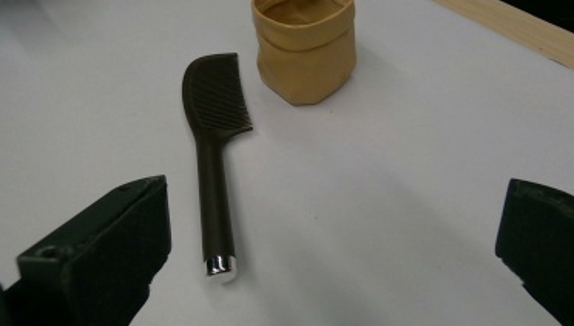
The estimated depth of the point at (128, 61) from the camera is 13.0 inches.
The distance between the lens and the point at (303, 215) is 9.0 inches.
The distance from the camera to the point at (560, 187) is 9.0 inches.
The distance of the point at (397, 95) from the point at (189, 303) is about 8.9 inches.
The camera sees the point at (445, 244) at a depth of 8.3 inches.
